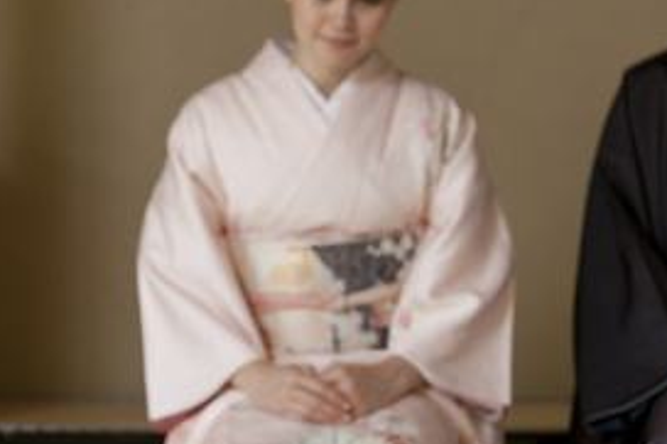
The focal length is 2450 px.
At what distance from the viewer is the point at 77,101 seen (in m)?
6.38

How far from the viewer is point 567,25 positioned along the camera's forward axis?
6475mm

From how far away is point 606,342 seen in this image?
5251mm

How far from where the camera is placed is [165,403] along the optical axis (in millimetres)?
5161

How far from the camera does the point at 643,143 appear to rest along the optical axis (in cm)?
535

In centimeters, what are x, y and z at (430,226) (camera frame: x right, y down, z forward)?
(21, 1, 525)

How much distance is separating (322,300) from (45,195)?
1437mm

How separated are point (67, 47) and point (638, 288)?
73.1 inches

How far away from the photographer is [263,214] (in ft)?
17.1

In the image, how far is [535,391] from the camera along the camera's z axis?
6.53 metres

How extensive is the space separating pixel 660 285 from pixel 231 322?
91 centimetres

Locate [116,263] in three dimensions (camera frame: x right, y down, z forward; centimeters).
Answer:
(-57, 11, 643)

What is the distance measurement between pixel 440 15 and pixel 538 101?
0.34 metres

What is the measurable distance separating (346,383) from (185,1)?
1.71m

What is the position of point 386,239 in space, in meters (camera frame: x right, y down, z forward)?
(0.11, 0.04, 5.22)

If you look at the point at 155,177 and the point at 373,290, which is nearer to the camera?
the point at 373,290

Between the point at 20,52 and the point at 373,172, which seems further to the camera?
the point at 20,52

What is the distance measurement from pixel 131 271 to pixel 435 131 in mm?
1417

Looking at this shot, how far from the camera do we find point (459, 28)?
6.45 meters

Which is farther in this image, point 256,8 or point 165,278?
point 256,8

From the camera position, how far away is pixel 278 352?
17.0 feet
